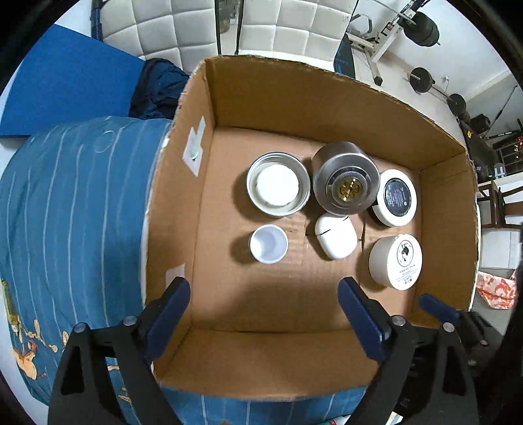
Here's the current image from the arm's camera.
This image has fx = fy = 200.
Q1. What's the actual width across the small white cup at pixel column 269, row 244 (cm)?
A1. about 3.5 cm

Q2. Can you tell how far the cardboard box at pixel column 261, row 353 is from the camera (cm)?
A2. about 15.9 cm

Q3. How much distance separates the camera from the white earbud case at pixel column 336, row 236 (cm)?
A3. about 20.5 cm

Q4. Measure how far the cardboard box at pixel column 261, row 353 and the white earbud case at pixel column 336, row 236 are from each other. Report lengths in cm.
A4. about 14.1 cm

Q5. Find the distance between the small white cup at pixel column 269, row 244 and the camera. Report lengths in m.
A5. about 0.173 m

